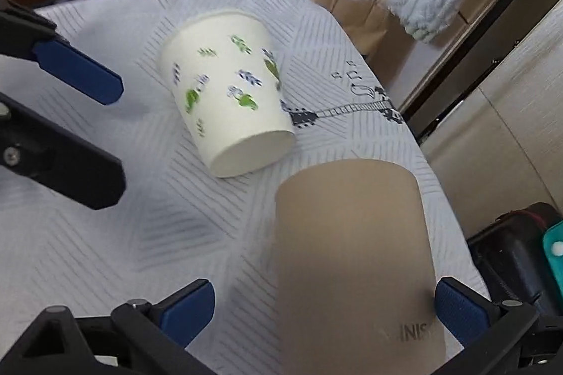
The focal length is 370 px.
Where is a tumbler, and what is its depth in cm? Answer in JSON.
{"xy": [352, 251], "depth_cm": 13.3}
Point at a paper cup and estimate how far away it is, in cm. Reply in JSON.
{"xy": [229, 95], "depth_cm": 17.9}
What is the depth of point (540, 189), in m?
0.676
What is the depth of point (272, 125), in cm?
18.3
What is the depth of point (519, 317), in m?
0.082
